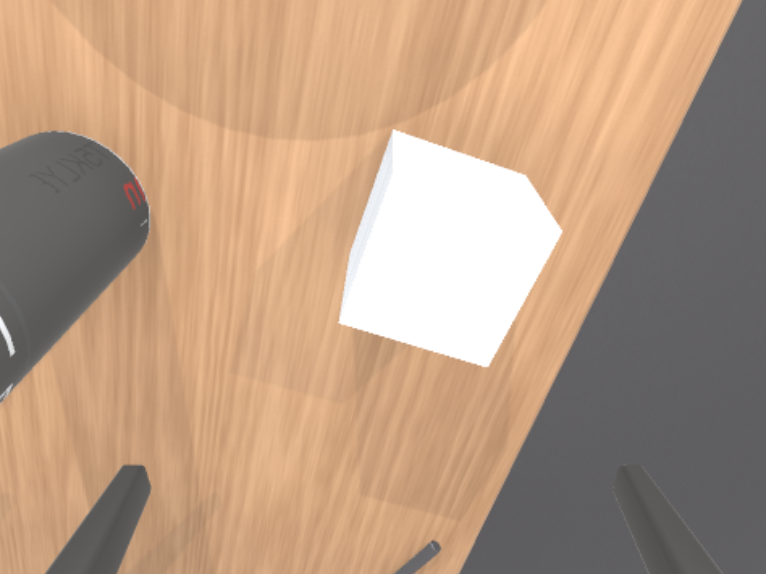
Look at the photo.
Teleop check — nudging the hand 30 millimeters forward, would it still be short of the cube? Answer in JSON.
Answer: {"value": true}
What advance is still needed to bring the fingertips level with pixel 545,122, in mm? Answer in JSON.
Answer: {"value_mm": 115}
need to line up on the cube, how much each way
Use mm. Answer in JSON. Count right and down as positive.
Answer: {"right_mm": 18, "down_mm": -13}
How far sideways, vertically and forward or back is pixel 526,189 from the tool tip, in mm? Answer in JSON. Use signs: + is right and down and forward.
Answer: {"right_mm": 46, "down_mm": -21, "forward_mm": 96}
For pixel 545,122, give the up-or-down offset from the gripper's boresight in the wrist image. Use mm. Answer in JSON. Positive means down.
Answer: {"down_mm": -37}
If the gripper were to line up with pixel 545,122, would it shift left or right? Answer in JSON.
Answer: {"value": "right"}
